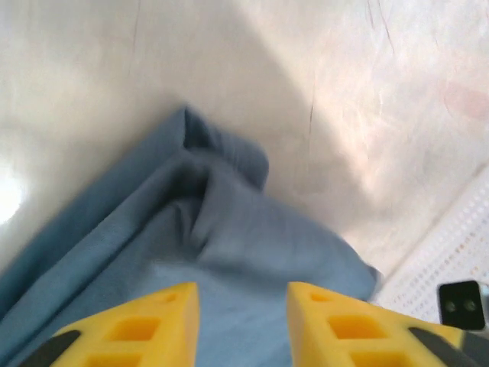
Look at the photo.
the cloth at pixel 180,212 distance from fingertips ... 5 cm
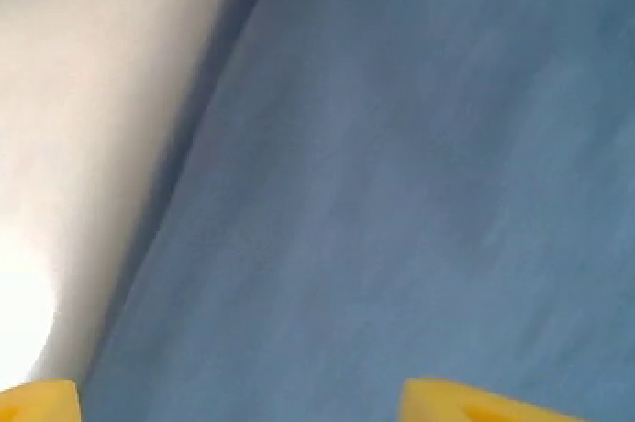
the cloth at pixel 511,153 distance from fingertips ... 13 cm
